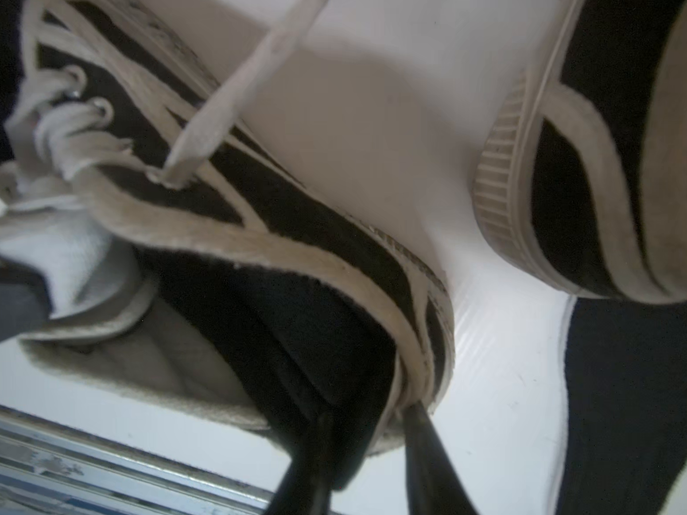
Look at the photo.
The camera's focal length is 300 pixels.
Please compare point (x=594, y=203) and point (x=308, y=138) and say which is nearer to the camera.
A. point (x=308, y=138)
B. point (x=594, y=203)
B
What distance is point (x=442, y=172) from the camera at?
A. 5 inches
B. 11 inches
C. 3 inches
D. 24 inches
A
Out of point (x=162, y=449) and point (x=466, y=199), which one is the farther away?
A. point (x=162, y=449)
B. point (x=466, y=199)
A
Determine whether point (x=483, y=64) is positioned at a distance of less than 10 inches from the camera.
A. Yes
B. No
A
How far does the camera sit from point (x=427, y=195)? Report lengths in inches. A rough figure will do.
6 inches
Taking depth into account, what's the distance between point (x=162, y=449) and point (x=442, y=172)?
A. 10 inches
B. 17 inches
A
